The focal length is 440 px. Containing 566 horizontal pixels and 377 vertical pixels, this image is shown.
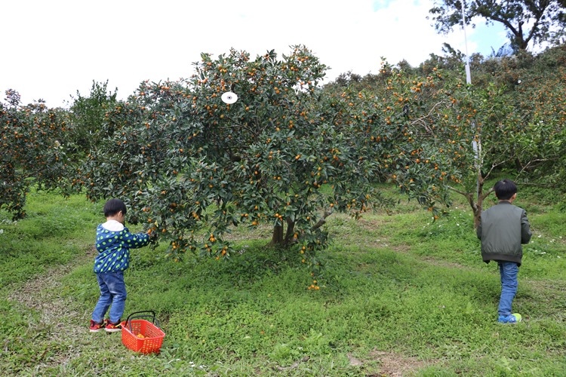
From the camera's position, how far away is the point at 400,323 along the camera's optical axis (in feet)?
15.6

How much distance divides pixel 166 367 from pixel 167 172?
2.32m

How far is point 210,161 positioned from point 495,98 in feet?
16.9

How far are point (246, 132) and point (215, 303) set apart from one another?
7.41ft

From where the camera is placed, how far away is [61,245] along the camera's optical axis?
323 inches

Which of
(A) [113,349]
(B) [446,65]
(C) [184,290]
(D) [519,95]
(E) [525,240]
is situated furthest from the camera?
(B) [446,65]

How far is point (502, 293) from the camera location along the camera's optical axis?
474cm

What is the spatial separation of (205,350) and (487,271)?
4687mm

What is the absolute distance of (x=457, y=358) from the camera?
400cm

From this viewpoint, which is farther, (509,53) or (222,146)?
(509,53)

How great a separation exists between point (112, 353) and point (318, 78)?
3870 mm

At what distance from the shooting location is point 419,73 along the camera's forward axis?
20859 millimetres

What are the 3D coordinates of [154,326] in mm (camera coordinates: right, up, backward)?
(-1243, -1330, -4297)

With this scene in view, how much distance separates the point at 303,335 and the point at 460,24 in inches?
910

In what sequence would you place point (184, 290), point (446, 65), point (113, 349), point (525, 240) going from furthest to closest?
point (446, 65), point (184, 290), point (525, 240), point (113, 349)

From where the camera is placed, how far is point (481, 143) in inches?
341

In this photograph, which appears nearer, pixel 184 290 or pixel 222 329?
pixel 222 329

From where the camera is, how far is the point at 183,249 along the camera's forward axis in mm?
5020

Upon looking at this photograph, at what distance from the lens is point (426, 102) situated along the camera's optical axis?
625cm

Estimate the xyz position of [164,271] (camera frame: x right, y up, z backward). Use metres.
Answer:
(-1.72, -1.20, -6.48)

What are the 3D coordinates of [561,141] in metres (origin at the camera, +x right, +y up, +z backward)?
(4.60, 0.78, -7.34)

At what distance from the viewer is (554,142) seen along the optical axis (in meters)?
7.34

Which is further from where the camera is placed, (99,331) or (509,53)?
(509,53)
